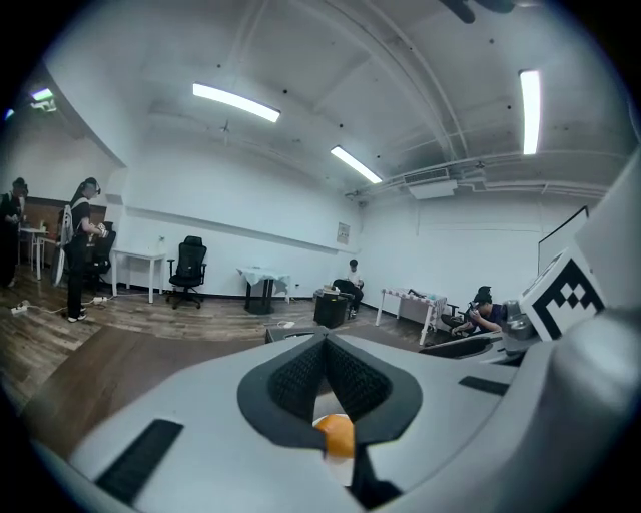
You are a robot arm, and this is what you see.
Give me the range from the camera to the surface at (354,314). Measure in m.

3.27

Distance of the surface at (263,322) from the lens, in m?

2.26

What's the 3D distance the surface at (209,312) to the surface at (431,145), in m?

5.01

